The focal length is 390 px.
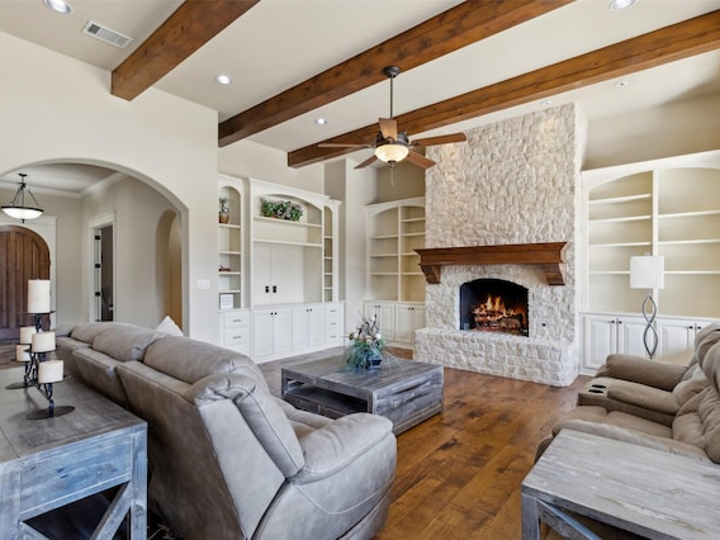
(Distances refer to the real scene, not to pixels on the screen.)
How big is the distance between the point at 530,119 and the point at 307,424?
488 centimetres

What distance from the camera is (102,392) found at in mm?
2043

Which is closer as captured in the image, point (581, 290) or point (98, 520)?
point (98, 520)

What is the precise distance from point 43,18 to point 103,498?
3.59 m

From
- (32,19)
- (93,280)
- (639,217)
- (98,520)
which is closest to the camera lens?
(98,520)

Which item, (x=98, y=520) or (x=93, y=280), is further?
(x=93, y=280)

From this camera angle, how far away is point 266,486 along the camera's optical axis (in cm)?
148

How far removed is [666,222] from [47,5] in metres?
6.60

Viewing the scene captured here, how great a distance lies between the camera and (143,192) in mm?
5938

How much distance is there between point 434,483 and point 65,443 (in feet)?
6.67

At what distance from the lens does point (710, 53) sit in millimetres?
3767

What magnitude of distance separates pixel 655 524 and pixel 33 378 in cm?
268

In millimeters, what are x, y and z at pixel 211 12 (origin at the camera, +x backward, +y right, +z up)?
(-2695, -1018, 1764)

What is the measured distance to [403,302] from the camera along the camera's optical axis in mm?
7039

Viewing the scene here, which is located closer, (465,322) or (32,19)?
(32,19)

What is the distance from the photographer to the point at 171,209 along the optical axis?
5750 mm

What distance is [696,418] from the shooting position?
202 cm

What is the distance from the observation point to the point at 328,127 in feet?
18.0

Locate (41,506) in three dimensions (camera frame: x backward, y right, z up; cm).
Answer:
(-134, -108, -80)

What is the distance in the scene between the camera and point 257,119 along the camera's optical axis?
4.79 meters

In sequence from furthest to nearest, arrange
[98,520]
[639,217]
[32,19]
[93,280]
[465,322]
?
[93,280] > [465,322] > [639,217] > [32,19] > [98,520]

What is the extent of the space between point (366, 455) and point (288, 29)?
3.29m

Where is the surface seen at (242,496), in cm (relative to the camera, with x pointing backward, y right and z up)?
(-142, -42, -82)
